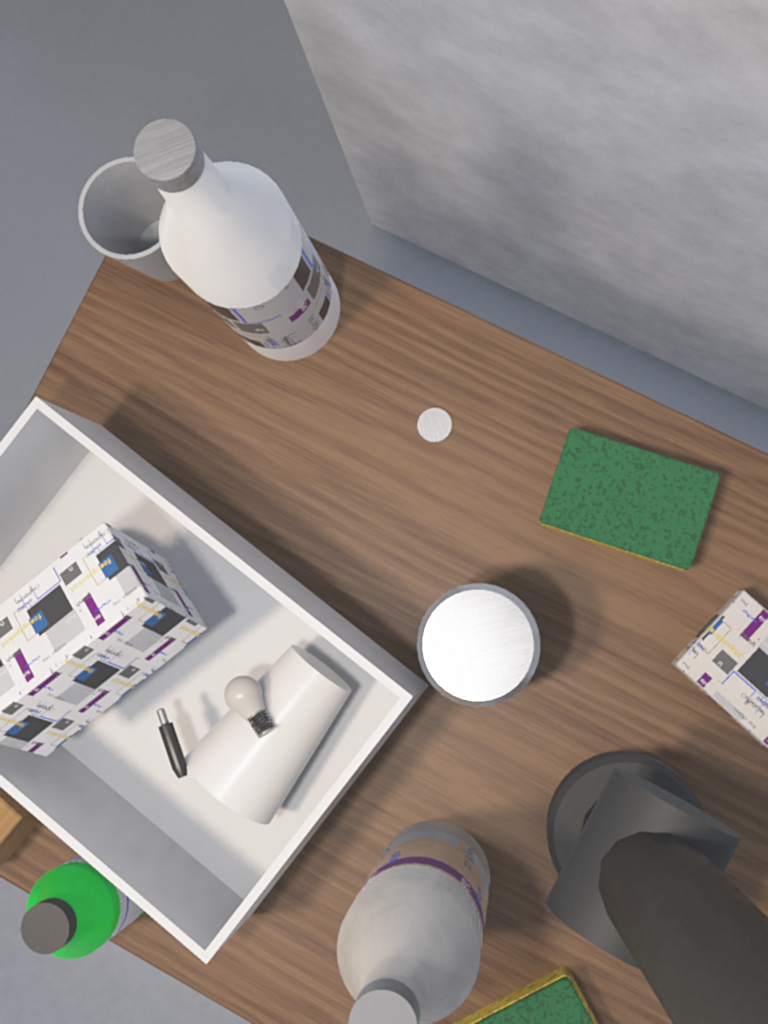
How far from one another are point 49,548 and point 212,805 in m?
0.217

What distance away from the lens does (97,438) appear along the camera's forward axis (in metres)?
0.788

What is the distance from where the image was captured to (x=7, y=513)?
2.710ft

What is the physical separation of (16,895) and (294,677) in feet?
3.113

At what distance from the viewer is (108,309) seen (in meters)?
0.886

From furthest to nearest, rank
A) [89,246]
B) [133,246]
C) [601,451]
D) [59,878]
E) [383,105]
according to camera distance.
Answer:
1. [89,246]
2. [383,105]
3. [133,246]
4. [601,451]
5. [59,878]

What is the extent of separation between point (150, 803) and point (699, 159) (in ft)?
2.016

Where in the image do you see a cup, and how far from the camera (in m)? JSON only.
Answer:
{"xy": [125, 217], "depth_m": 0.855}

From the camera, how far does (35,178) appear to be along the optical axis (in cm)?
162.7

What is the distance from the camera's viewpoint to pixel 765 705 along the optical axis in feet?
2.569

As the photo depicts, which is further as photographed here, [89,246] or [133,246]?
[89,246]

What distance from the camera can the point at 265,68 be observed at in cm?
160.3

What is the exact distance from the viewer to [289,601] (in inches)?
28.79

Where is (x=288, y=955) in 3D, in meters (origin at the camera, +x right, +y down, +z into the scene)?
(-0.065, 0.304, 0.832)

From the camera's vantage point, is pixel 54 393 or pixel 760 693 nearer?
pixel 760 693

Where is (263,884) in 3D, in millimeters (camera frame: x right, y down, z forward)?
(-71, 221, 719)

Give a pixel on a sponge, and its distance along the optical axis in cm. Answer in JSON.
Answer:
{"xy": [629, 499], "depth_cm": 80.5}

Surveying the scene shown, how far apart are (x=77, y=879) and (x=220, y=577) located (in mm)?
222

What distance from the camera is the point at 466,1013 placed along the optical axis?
81.5cm
